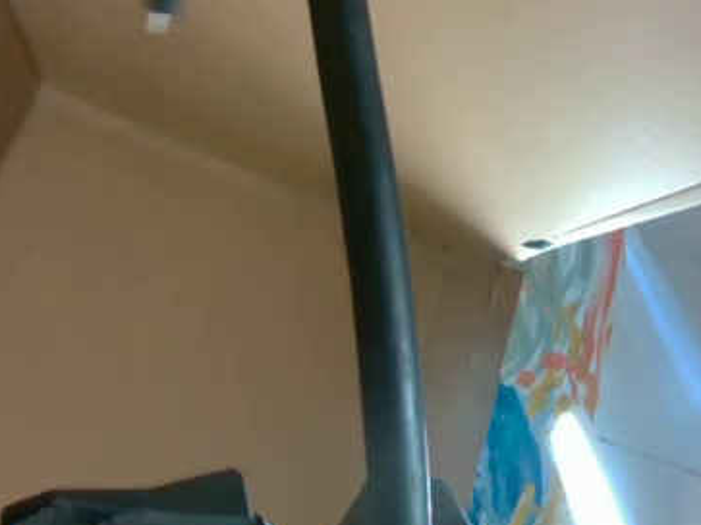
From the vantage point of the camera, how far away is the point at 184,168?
0.936 m

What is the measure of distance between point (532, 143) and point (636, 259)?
106.74 inches

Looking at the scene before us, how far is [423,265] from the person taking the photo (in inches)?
38.98

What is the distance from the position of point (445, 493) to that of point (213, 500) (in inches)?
5.75

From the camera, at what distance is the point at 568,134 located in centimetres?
60.3

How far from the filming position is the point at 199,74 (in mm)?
732

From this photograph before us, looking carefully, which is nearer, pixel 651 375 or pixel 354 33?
pixel 354 33

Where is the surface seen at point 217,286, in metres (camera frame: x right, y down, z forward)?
(-0.187, 0.035, 0.915)

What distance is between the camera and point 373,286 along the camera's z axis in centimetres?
7.1

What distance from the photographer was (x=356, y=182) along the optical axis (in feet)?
0.238

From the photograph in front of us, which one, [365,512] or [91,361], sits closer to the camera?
[365,512]

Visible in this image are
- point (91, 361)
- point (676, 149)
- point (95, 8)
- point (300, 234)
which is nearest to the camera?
point (676, 149)

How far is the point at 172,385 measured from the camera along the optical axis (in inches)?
34.45

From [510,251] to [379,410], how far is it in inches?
36.27

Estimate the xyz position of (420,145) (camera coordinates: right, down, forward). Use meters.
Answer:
(0.081, -0.133, 0.719)

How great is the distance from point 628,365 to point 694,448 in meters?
0.520

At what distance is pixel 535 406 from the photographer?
108.64 inches

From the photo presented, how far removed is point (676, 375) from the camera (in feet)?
9.627

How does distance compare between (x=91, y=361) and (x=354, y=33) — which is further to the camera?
(x=91, y=361)

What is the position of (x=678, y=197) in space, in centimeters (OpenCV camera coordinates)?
(35.7, -7.1, 64.9)

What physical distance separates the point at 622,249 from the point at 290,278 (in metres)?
2.543

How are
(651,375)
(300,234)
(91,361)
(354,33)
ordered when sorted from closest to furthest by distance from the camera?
(354,33) < (91,361) < (300,234) < (651,375)

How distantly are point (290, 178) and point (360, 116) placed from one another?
2.864ft
